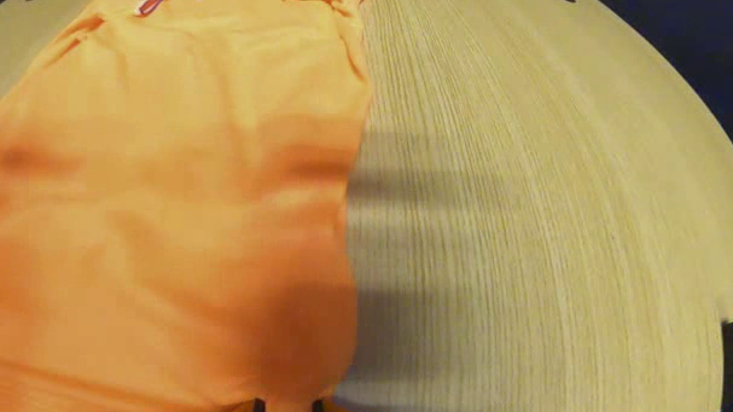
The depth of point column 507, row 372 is 14.4 centimeters.
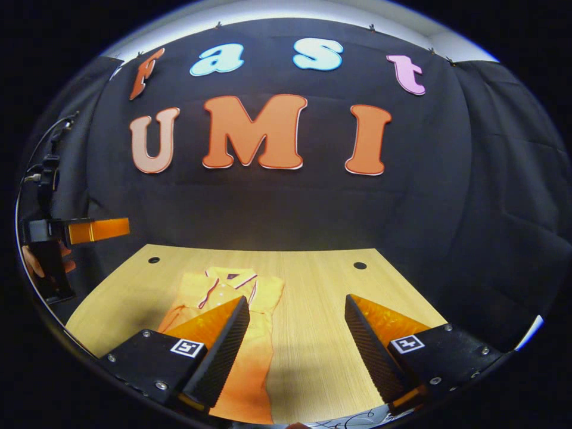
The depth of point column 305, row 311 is 42.2 centimeters.
